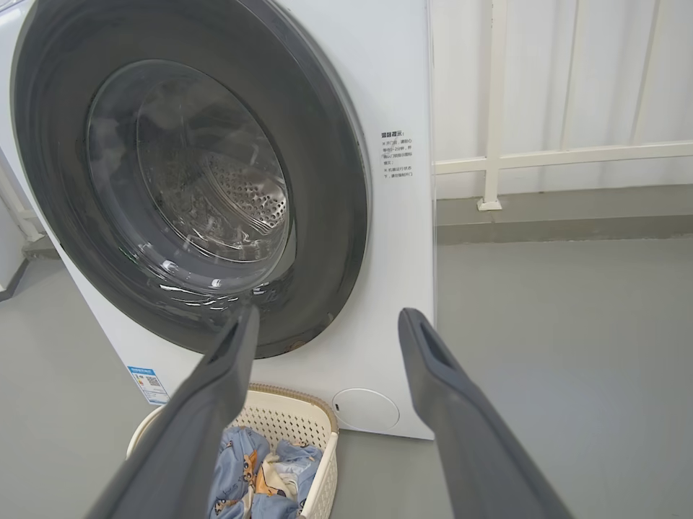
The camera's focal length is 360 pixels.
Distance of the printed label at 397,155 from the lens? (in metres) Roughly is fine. 0.35 metres
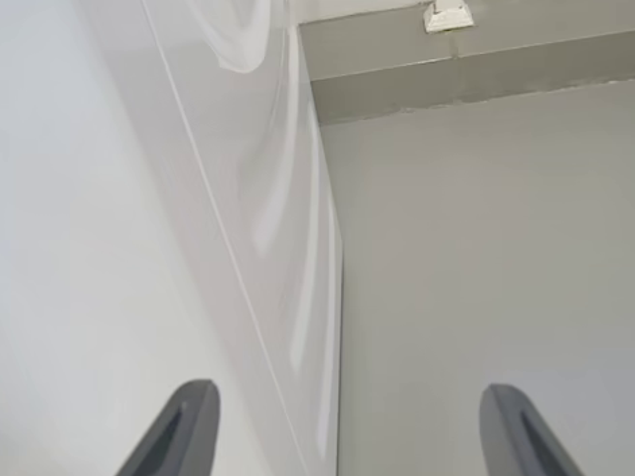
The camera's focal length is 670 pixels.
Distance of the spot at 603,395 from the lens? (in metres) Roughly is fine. 0.53 metres
